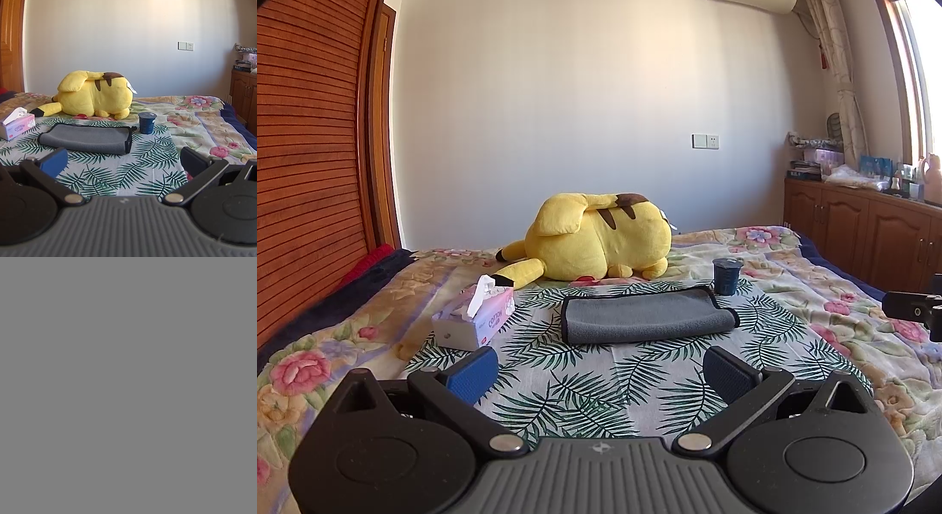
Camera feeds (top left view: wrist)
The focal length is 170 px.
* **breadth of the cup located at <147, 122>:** 5.2 centimeters
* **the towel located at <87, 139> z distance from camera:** 51.9 centimeters
